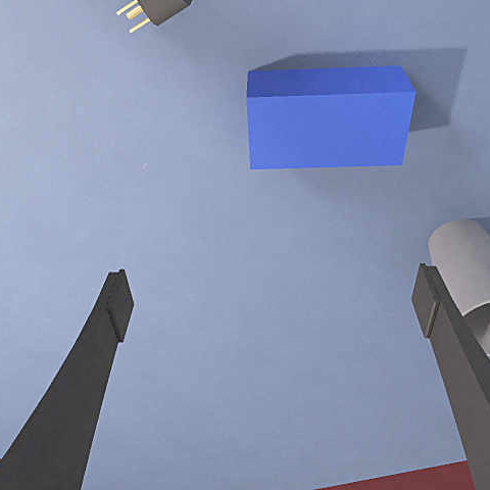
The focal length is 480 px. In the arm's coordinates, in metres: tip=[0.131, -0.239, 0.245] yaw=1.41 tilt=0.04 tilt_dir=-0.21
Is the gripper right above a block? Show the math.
Block: at (328, 116)
Going straight down, the gripper lands at: (266, 44)
Offset right in the image ≈ 0.041 m
Offset up in the image ≈ -0.035 m
Image right, in the arm's axes = (cos(yaw), sin(yaw)) = (cos(1.41), sin(1.41)) = (0.160, 0.987)
Image up, in the arm's axes = (-sin(yaw), cos(yaw)) = (-0.987, 0.160)
Move = offset right × image right + offset up × image up = 0.041 × (0.160, 0.987) + (-0.035) × (-0.987, 0.160) = (0.041, 0.035) m
Target = tip + move = (0.131, -0.239) + (0.041, 0.035) = (0.172, -0.204) m
Length of the move = √(0.041² + 0.035²) = 0.054 m
Lined up (within 0.02 m)? 0.054 ≥ 0.02, so no
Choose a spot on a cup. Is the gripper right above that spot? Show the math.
Cup: at (483, 283)
Going straight down, the gripper lands at: (266, 44)
Offset right in the image ≈ 0.165 m
Offset up in the image ≈ -0.157 m
Image right, in the arm's axes = (cos(yaw), sin(yaw)) = (cos(1.41), sin(1.41)) = (0.160, 0.987)
Image up, in the arm's axes = (-sin(yaw), cos(yaw)) = (-0.987, 0.160)
Move = offset right × image right + offset up × image up = 0.165 × (0.160, 0.987) + (-0.157) × (-0.987, 0.160) = (0.181, 0.138) m
Target = tip + move = (0.131, -0.239) + (0.181, 0.138) = (0.312, -0.101) m
Length of the move = √(0.181² + 0.138²) = 0.228 m
Lined up (within 0.02 m)? 0.228 ≥ 0.02, so no
